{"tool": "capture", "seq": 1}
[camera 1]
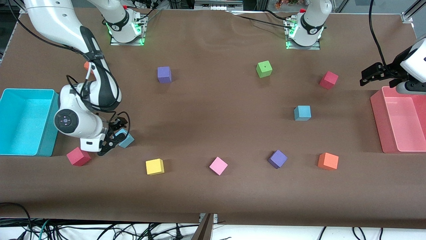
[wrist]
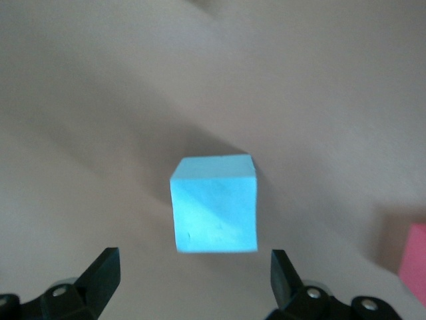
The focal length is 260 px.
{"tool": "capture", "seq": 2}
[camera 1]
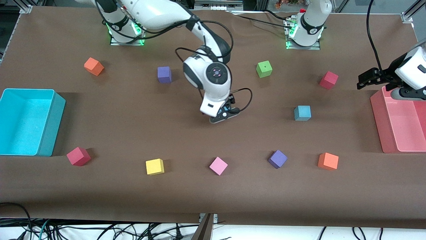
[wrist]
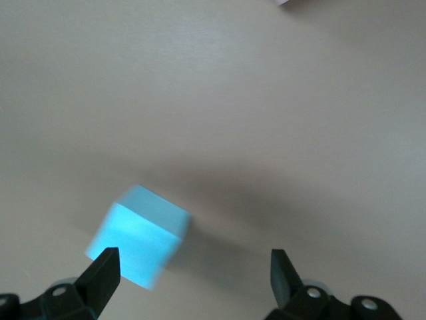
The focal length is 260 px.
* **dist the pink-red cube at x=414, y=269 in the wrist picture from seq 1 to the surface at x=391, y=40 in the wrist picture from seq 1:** 20.1 cm.
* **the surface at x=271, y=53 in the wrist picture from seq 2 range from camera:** 24.9 cm.
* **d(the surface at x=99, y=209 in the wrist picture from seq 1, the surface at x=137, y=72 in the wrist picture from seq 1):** 13.9 cm.
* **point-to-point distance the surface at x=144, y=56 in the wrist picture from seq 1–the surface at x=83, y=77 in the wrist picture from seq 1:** 5.8 cm.
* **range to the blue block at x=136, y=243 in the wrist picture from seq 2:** 22.4 cm.
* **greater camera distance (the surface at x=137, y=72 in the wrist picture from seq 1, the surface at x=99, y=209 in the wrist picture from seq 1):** The surface at x=99, y=209 in the wrist picture from seq 1.
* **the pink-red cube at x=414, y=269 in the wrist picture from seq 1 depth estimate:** 23.5 cm.
